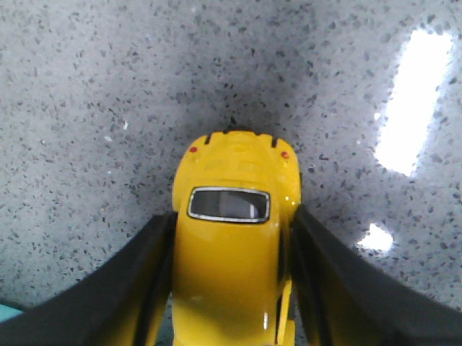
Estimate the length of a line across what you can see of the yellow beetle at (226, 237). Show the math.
Actual size ≈ 3.6 cm
Opposite edges: (175, 237), (288, 238)
Apparent size = sqrt((288 - 175)^2 + (238 - 237)^2) = 113 px
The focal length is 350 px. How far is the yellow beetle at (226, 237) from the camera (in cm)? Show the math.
Distance from the camera = focal length * actual size / apparent size = 350 * 3.6 / 113 = 11.2 cm
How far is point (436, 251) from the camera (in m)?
0.130
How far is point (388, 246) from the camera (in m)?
0.134
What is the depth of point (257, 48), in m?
0.132
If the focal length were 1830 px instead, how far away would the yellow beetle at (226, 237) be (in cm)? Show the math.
Distance from the camera = focal length * actual size / apparent size = 1830 * 3.6 / 113 = 58.3 cm
